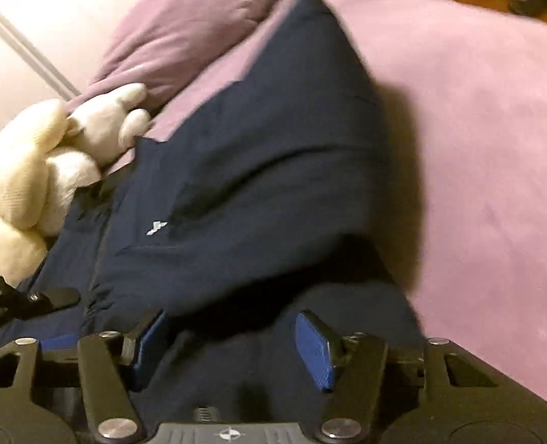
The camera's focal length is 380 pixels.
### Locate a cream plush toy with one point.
(21, 200)

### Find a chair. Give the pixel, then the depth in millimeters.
not found

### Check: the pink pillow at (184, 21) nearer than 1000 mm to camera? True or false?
true

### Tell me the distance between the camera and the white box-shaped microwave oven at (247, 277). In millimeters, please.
not in frame

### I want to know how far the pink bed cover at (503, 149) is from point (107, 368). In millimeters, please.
220

